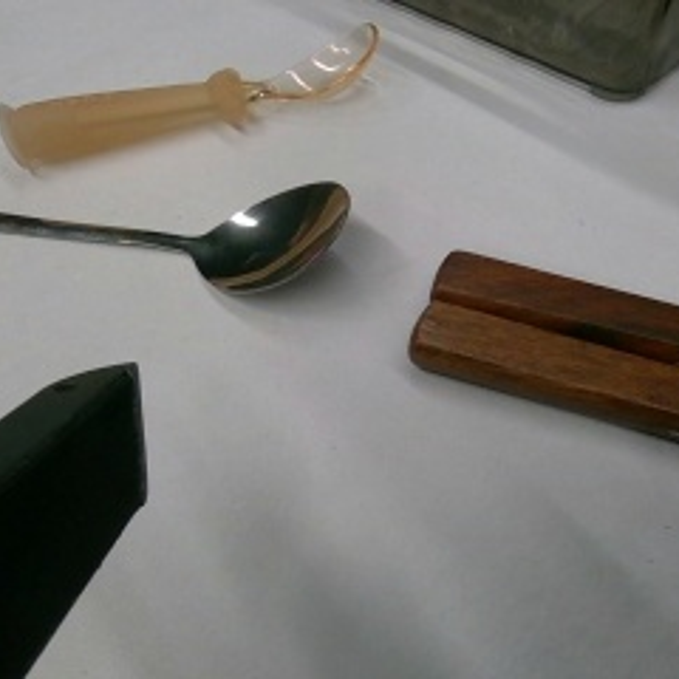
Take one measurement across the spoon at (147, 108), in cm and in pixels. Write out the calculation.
Actual size ≈ 12.3 cm
Edge pixels: (5, 141), (370, 59)
Size in pixels = √((370 − 5)² + (141 − 59)²) = 374 px
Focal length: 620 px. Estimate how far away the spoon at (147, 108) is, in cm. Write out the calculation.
Distance from the camera = focal length × actual size / size in pixels = 620 × 12.3 / 374 = 20.4 cm
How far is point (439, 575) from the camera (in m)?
0.12
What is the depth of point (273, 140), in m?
0.20
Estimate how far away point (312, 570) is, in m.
0.12
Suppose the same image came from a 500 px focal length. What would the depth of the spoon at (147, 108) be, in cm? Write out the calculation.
Distance from the camera = focal length × actual size / size in pixels = 500 × 12.3 / 374 = 16.4 cm
